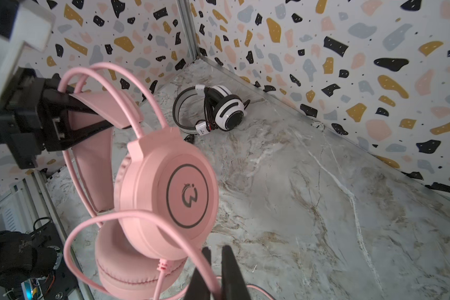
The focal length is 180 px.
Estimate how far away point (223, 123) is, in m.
0.51
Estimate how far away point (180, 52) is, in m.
0.75
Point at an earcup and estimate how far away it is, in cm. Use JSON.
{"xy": [128, 271], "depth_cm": 16.7}
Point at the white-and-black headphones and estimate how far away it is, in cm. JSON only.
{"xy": [224, 108], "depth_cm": 48.9}
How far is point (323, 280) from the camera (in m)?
0.37
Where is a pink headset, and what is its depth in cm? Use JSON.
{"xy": [161, 196], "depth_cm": 13.8}
